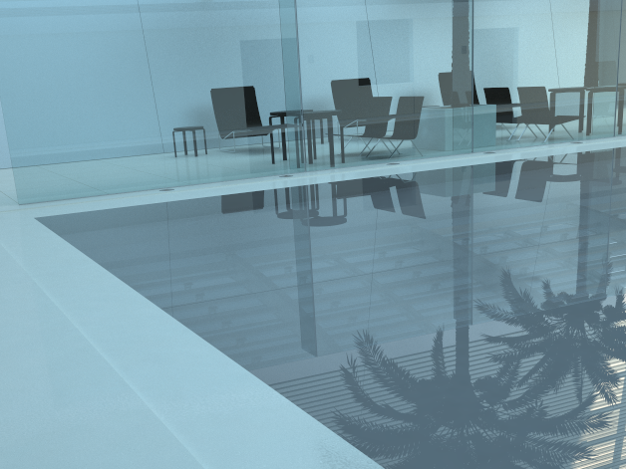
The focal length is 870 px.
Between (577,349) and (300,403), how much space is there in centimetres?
146

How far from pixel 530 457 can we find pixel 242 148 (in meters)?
9.45

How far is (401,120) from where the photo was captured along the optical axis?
43.1ft

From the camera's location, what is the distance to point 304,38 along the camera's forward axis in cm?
1232

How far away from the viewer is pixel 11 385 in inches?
159

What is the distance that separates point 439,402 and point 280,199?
6807 millimetres

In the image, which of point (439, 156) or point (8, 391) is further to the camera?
point (439, 156)

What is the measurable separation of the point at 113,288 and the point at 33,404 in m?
2.43

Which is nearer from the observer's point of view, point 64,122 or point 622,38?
point 64,122

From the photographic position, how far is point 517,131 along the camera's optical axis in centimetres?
1410

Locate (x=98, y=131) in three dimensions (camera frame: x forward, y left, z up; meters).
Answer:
(11.26, 2.69, 1.26)

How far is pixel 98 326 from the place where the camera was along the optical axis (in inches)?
201

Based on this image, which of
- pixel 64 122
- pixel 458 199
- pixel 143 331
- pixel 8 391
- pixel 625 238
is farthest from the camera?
pixel 64 122

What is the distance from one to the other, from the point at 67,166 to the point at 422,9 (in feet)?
18.0

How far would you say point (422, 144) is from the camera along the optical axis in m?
13.4

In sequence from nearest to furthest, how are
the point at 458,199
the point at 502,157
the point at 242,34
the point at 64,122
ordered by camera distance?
the point at 458,199, the point at 64,122, the point at 242,34, the point at 502,157

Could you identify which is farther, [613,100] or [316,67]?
[613,100]

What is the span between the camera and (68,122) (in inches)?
437

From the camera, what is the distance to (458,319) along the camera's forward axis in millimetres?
4883

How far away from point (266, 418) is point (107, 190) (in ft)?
27.3

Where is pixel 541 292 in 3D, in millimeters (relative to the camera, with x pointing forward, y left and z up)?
(5363, -1403, -356)

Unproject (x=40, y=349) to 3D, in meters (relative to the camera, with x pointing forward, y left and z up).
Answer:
(4.63, 1.47, -0.61)

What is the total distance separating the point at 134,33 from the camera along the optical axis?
1132 cm
